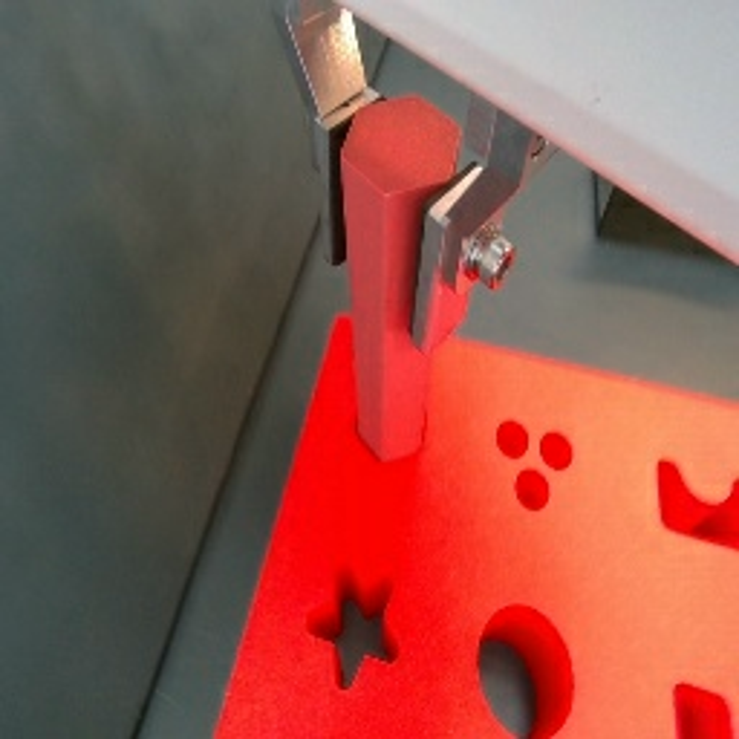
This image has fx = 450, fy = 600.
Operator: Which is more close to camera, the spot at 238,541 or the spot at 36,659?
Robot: The spot at 36,659
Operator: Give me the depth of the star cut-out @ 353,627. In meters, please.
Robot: 0.213 metres
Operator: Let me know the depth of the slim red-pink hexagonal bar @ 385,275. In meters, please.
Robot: 0.129 metres
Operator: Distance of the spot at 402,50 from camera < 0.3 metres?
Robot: No
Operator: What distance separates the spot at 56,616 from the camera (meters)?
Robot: 0.195 metres
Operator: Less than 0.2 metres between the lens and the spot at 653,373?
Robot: No
